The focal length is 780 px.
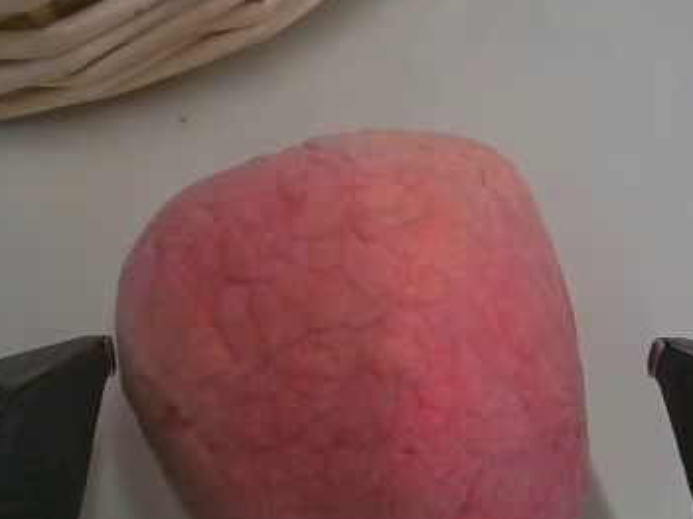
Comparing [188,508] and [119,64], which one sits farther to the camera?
[119,64]

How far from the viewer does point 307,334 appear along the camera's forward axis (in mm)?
78

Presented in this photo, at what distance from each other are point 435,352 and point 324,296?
0.041 ft

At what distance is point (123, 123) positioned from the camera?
156 millimetres

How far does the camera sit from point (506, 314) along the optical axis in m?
0.08

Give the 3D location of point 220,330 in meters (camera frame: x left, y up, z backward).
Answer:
(0.013, -0.007, -0.081)

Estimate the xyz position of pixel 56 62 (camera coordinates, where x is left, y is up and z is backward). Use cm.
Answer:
(5.1, 3.5, -13.6)

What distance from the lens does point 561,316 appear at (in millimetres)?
94

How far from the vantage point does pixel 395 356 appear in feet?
0.25

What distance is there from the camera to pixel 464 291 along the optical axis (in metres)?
0.08

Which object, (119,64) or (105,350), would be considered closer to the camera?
(105,350)

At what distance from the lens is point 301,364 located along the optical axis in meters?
0.08

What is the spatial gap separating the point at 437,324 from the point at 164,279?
0.100 feet

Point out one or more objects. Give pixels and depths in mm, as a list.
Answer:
- peach [360,377]: 76 mm

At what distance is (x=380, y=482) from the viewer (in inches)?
2.92

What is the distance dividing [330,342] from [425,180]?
0.02 metres

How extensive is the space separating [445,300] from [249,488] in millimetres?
28
